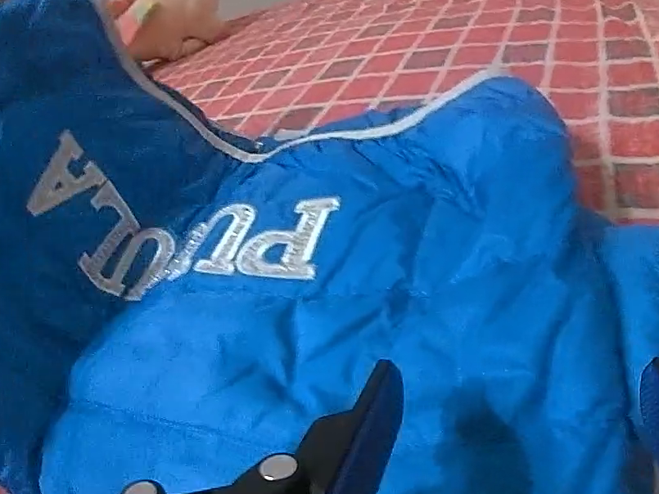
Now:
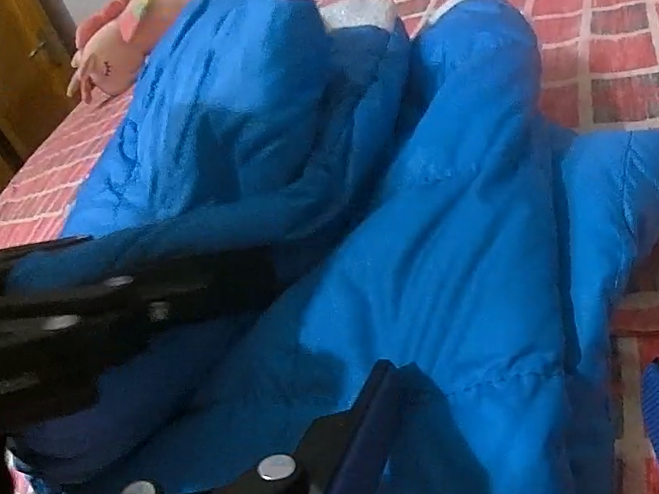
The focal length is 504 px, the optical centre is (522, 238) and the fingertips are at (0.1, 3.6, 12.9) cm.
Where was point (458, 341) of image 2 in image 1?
[543, 402]
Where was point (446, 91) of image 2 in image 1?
[504, 180]
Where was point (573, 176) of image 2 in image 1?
[617, 265]
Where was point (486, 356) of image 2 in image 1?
[567, 414]
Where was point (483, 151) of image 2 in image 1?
[547, 238]
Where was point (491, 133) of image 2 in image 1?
[551, 223]
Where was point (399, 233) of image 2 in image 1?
[481, 305]
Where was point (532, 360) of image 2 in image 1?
[603, 410]
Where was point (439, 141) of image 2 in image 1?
[512, 229]
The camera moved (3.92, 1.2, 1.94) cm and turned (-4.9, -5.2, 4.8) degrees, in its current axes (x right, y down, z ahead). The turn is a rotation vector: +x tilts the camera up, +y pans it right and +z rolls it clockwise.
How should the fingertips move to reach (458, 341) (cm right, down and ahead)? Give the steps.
In image 1: (543, 402)
Lens distortion: small
Corrected for the turn = (543, 402) rotated by (4.9, 5.2, -4.8) degrees = (600, 353)
Parallax in x = 600 - 458 = 142 px
Pixels from centre = 600 - 522 = 78 px
Depth = (focal length · move right - pixels from centre · move ahead) / parallax = (504 · 3.92 - 78 · 1.94) / 142 = (1975.68 - 151.32) / 142 = 1824.36 / 142 = 12.8 cm
Right of the camera = (x - centre x) · depth / focal length = (458 - 522) · 12.8 / 504 = -1.6 cm
Down from the camera = (y - centre y) · depth / focal length = (341 - 238) · 12.8 / 504 = 2.6 cm
From the fingertips = (right, down, depth) - fingertips = (-1.6, 2.6, 12.8) - (0.1, 3.6, 12.9) = (-1.7, -1.0, -0.1) cm
Is that point where the fingertips would close? yes
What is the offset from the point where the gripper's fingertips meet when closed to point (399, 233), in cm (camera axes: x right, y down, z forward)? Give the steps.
In image 1: (481, 305)
Lens distortion: small
Corrected for the turn = (481, 305) rotated by (4.9, 5.2, -4.8) degrees = (531, 263)
Parallax in x = 531 - 399 = 132 px
Pixels from centre = 531 - 522 = 9 px
Depth = (focal length · move right - pixels from centre · move ahead) / parallax = (504 · 3.92 - 9 · 1.94) / 132 = (1975.68 - 17.46) / 132 = 1958.22 / 132 = 14.8 cm
Right of the camera = (x - centre x) · depth / focal length = (399 - 522) · 14.8 / 504 = -3.6 cm
Down from the camera = (y - centre y) · depth / focal length = (233 - 238) · 14.8 / 504 = -0.1 cm
From the fingertips = (right, down, depth) - fingertips = (-3.6, -0.1, 14.8) - (0.1, 3.6, 12.9) = (-3.7, -3.7, 1.9) cm
Is that point where the fingertips would close? no
